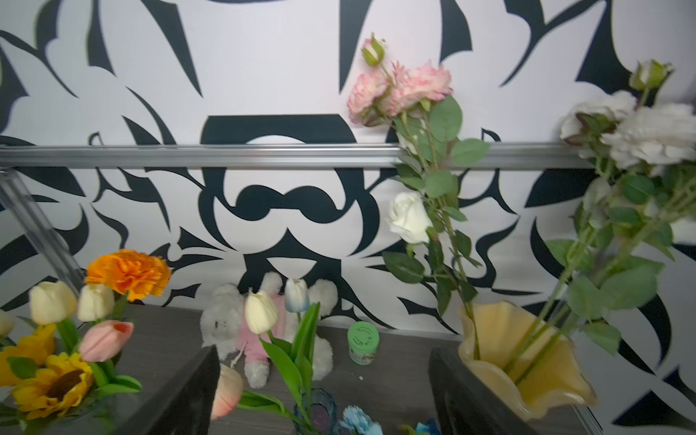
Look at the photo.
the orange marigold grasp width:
0.049 m
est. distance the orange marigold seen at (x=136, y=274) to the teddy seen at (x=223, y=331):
0.273 m
